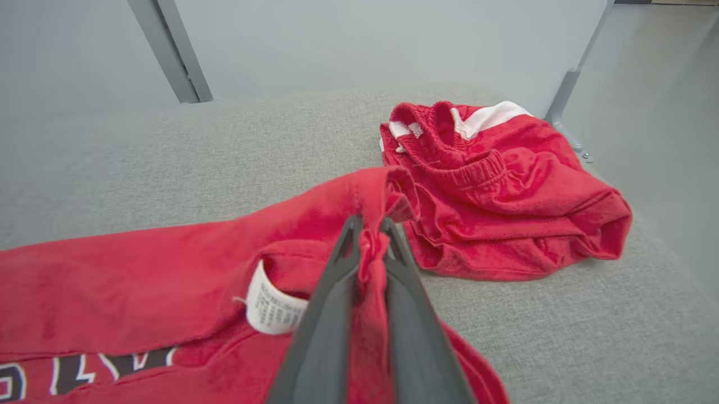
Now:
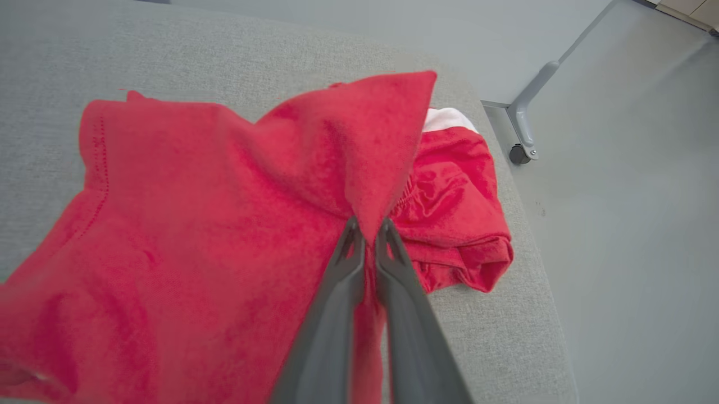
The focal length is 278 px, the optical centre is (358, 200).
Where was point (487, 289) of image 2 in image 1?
[617, 255]
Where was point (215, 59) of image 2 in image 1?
[285, 118]
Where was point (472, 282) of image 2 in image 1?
[596, 251]
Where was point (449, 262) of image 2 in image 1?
[566, 231]
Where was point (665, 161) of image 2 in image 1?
out of view
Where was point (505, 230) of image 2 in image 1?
[613, 187]
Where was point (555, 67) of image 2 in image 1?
[577, 73]
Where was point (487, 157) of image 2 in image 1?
[558, 136]
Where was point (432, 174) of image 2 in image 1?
[514, 156]
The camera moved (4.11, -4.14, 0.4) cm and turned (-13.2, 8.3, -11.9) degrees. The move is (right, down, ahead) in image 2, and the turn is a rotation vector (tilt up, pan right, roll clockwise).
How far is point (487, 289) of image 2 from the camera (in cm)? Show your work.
Same point in image 1: (617, 255)
Lens distortion: too large to triangulate
Depth ~ 20.3 cm
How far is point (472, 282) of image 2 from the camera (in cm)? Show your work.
Same point in image 1: (596, 251)
Lens distortion: small
Corrected for the turn = (596, 251) rotated by (13.2, -8.3, 11.9) degrees = (521, 223)
Parallax in y = 223 - 282 = -59 px
Pixels from centre = 223 - 200 = 23 px
Depth = (focal length * move down - pixels from centre * move ahead) / parallax = (278 * (-4.14) - 23 * 0.4) / (-59) = (-1150.92 - 9.2) / (-59) = -1160.12 / (-59) = 19.7 cm
